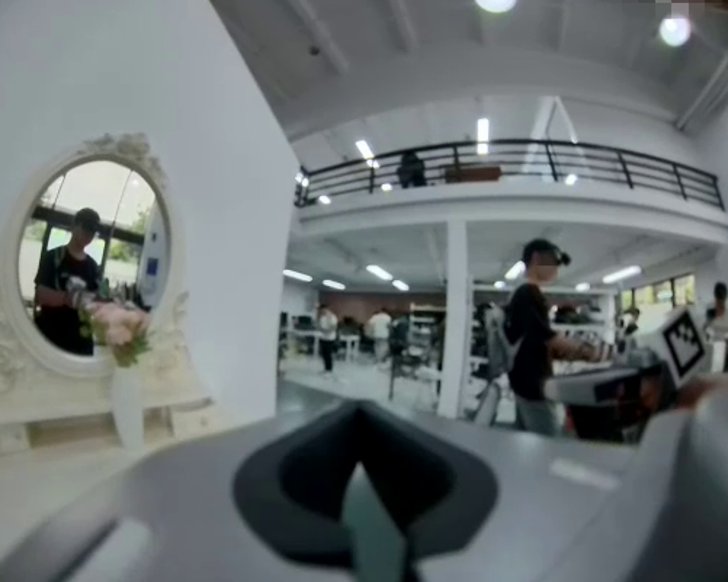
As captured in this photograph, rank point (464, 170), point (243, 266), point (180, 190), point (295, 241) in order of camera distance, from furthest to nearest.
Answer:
point (295, 241) > point (464, 170) > point (243, 266) > point (180, 190)

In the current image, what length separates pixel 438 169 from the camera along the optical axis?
3087mm

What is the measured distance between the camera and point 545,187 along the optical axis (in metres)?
2.158

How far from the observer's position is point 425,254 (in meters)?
4.355

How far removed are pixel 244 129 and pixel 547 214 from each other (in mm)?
3128

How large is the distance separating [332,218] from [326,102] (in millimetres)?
2718

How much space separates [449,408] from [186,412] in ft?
8.494

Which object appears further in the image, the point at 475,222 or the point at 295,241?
the point at 295,241

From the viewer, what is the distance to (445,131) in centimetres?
430.0

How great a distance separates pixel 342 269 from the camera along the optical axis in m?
5.368

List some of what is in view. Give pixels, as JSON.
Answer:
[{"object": "table", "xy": [63, 415]}]

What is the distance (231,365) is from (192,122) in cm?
99.0

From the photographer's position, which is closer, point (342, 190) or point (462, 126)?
point (342, 190)

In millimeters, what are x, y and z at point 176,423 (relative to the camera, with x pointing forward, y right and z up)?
(444, -530, -379)

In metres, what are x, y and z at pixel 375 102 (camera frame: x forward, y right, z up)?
(3.465, 0.259, 3.644)

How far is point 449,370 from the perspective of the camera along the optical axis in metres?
2.387

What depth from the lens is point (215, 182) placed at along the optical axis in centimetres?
71.1

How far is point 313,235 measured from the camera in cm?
340.8
